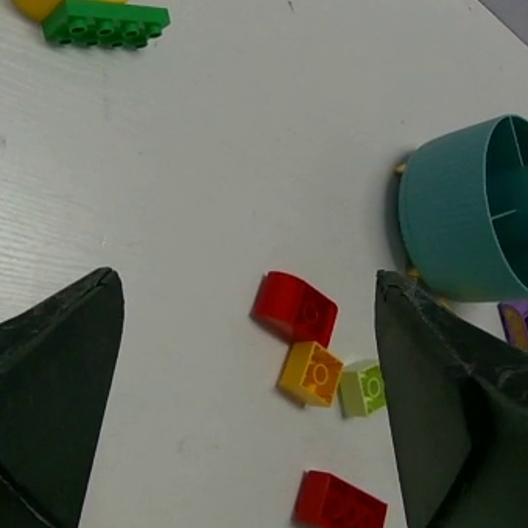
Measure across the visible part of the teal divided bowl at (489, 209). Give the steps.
Real span ≈ 13.7 cm
Opposite edges: (464, 127), (513, 298)
Apparent span = sqrt((513 - 464)^2 + (298 - 127)^2) = 178 px
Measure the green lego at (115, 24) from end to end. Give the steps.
Real span ≈ 6.5 cm
Opposite edges: (44, 20), (164, 28)
Apparent span = sqrt((164 - 44)^2 + (28 - 20)^2) = 120 px
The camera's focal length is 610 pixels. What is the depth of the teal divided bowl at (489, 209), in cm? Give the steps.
Depth = focal length * real span / apparent span = 610 * 13.7 / 178 = 46.9 cm
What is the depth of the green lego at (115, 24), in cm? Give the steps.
Depth = focal length * real span / apparent span = 610 * 6.5 / 120 = 33.0 cm
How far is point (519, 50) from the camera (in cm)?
75.7
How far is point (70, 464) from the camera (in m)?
0.112
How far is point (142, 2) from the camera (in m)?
0.381
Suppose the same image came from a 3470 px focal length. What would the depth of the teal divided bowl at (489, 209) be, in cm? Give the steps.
Depth = focal length * real span / apparent span = 3470 * 13.7 / 178 = 267.1 cm
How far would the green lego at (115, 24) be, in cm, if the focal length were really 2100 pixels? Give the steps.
Depth = focal length * real span / apparent span = 2100 * 6.5 / 120 = 113.8 cm
